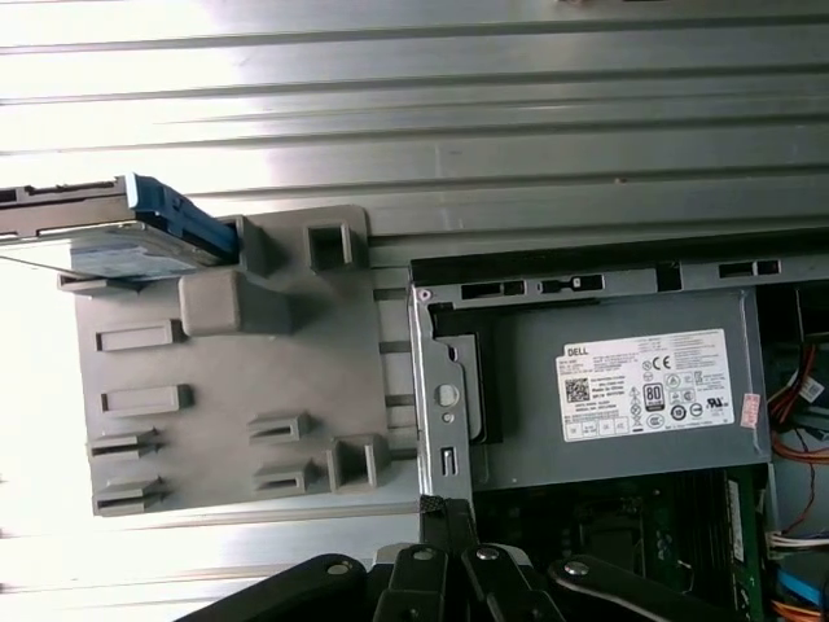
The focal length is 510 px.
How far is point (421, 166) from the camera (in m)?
0.386
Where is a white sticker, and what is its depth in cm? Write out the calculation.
Pixel: (654, 382)
Opposite edges: (560, 394), (729, 375)
Apparent span = √((729 − 560)² + (394 − 375)²) = 170 px
Real span ≈ 7.7 cm
Depth = focal length × real span ÷ apparent span = 510 × 7.7 ÷ 170 = 23.1 cm
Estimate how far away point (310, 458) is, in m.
0.371
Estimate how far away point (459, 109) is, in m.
0.388
